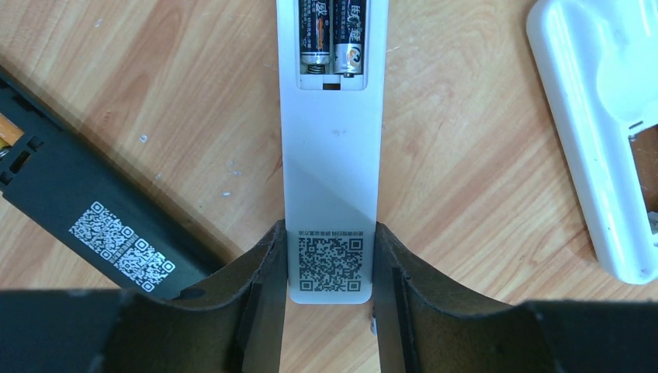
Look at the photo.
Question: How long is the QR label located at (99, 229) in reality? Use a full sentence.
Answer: Based on the photo, the length of the QR label located at (99, 229) is estimated at 4.0 centimetres.

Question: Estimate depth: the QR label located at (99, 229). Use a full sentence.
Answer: The range from the camera to the QR label located at (99, 229) is 13.3 centimetres.

